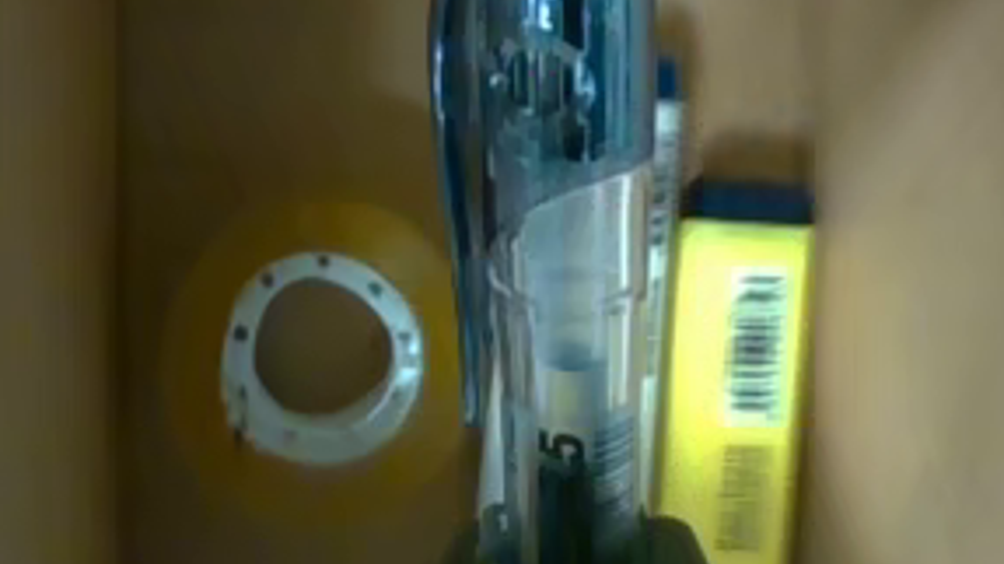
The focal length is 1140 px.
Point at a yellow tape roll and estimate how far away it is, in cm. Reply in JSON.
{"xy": [330, 464], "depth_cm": 20.1}
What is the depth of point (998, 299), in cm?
16.4
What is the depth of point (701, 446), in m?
0.213
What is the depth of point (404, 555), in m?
0.216
